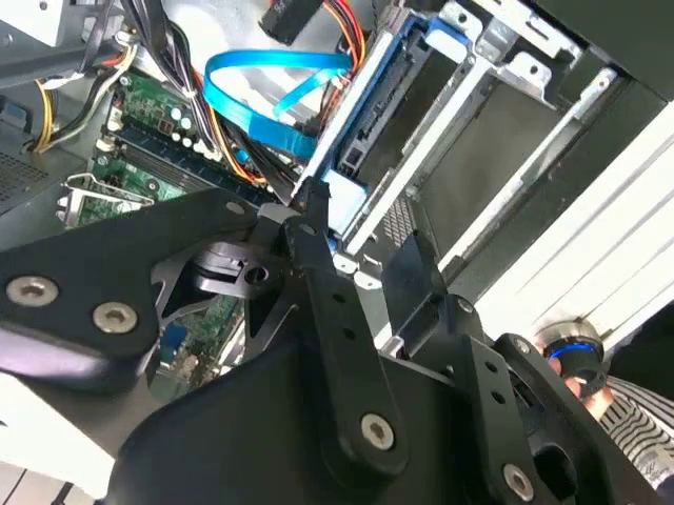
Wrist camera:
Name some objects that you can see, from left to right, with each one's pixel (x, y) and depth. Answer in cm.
multicolored wire bundle: [43, 139], 31.7 cm
multicolored wire bundle: [102, 83], 30.6 cm
green circuit board: [118, 173], 34.8 cm
green circuit board: [144, 100], 31.7 cm
multicolored wire bundle: [166, 44], 23.7 cm
green circuit board: [205, 329], 43.6 cm
blue flat cable: [278, 135], 14.5 cm
multicolored wire bundle: [359, 51], 22.2 cm

